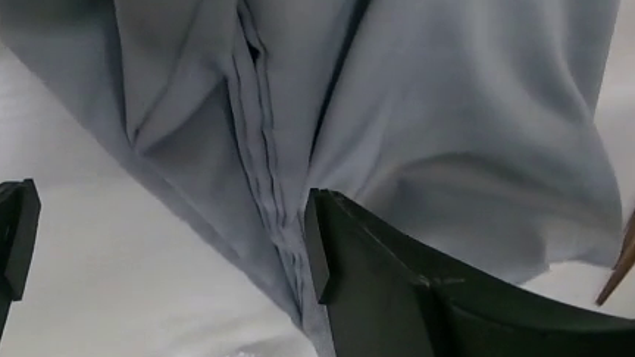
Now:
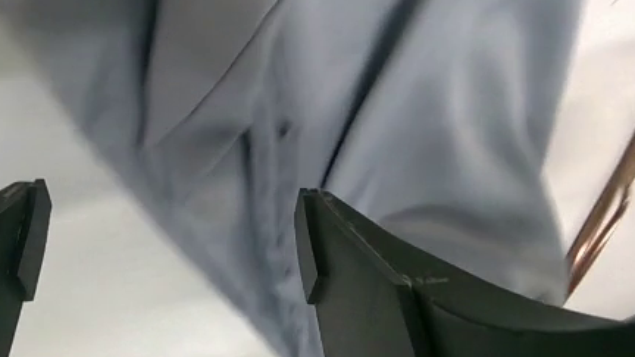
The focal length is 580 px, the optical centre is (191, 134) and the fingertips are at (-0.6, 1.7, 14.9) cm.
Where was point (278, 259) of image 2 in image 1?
[272, 209]
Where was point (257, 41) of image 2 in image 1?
out of view
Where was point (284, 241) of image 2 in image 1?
[276, 189]
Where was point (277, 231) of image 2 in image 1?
[267, 176]
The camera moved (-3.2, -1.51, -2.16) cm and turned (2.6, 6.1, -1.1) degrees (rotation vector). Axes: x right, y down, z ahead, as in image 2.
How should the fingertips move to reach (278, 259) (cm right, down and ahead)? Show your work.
In image 1: (272, 209)
Lens distortion: small
Corrected for the turn = (272, 209) rotated by (-2.6, -6.1, 1.1) degrees = (208, 236)
Parallax in x = 208 - 278 = -70 px
Pixels from centre = 208 - 191 = 17 px
Depth = (focal length × move right - pixels from centre × move ahead) / parallax = (580 × (-3.2) - 17 × (-2.16)) / (-70) = (-1856 - (-36.72)) / (-70) = -1819.28 / (-70) = 26.0 cm
Right of the camera = (x - centre x) × depth / focal length = (278 - 191) × 26.0 / 580 = 3.9 cm
Down from the camera = (y - centre y) × depth / focal length = (259 - 134) × 26.0 / 580 = 5.6 cm
From the fingertips = (right, down, depth) - fingertips = (3.9, 5.6, 26.0) - (-0.6, 1.7, 14.9) = (4.5, 3.9, 11.1) cm
Is that point where the fingertips would close? no
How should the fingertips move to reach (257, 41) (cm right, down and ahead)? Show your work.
In image 1: out of view, so can't triangulate
Depth by eye ≈ 19.7 cm
Right of the camera = (x - centre x) × depth / focal length = (257 - 191) × 19.7 / 580 = 2.2 cm
Down from the camera = (y - centre y) × depth / focal length = (41 - 134) × 19.7 / 580 = -3.2 cm
From the fingertips = (right, down, depth) - fingertips = (2.2, -3.2, 19.7) - (-0.6, 1.7, 14.9) = (2.8, -4.9, 4.8) cm
Is that point where the fingertips would close? no
